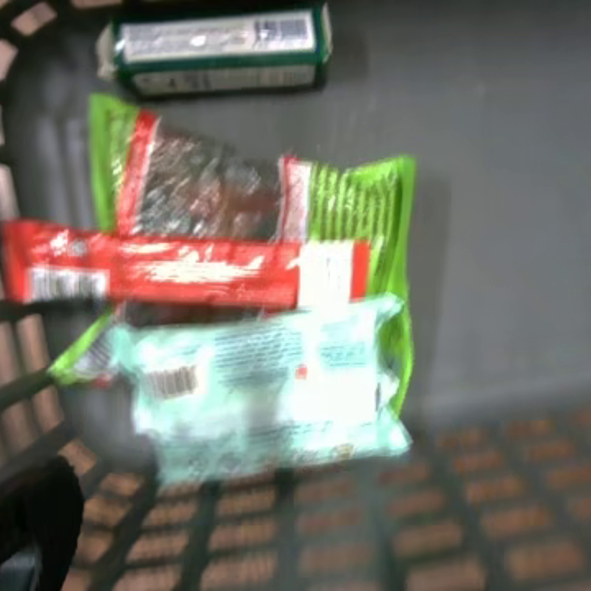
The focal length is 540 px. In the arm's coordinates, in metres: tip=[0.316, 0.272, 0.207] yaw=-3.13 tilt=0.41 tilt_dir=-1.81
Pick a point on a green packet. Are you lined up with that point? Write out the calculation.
Green packet: pixel (265, 393)
Spot straight below the gripper: (310, 350)
Offset right in the picture: about -0.020 m
Offset up in the picture: about -0.020 m
Picture right, in the arm's axes = (cos(yaw), sin(yaw)) = (cos(-3.13), sin(-3.13)) = (-1.000, -0.012)
Picture up, in the arm's axes = (-sin(yaw), cos(yaw)) = (0.012, -1.000)
Move = offset right * picture right + offset up * picture up = -0.020 * (-1.000, -0.012) + (-0.020) * (0.012, -1.000) = (0.020, 0.020) m
Target = tip + move = (0.316, 0.272) + (0.020, 0.020) = (0.336, 0.292) m
Distance to move = sqrt(0.020^2 + 0.020^2) = 0.028 m
Lined up (within 0.02 m)? 0.028 >= 0.02, so no
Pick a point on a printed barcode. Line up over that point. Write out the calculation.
Printed barcode: pixel (56, 284)
Spot straight below the gripper: (310, 350)
Offset right in the picture: about -0.109 m
Offset up in the picture: about 0.028 m
Picture right, in the arm's axes = (cos(yaw), sin(yaw)) = (cos(-3.13), sin(-3.13)) = (-1.000, -0.012)
Picture up, in the arm's axes = (-sin(yaw), cos(yaw)) = (0.012, -1.000)
Move = offset right * picture right + offset up * picture up = -0.109 * (-1.000, -0.012) + 0.028 * (0.012, -1.000) = (0.109, -0.027) m
Target = tip + move = (0.316, 0.272) + (0.109, -0.027) = (0.425, 0.245) m
Distance to move = sqrt(0.109^2 + (-0.027)^2) = 0.112 m
Lined up before the move (within 0.02 m)? 0.112 >= 0.02, so no
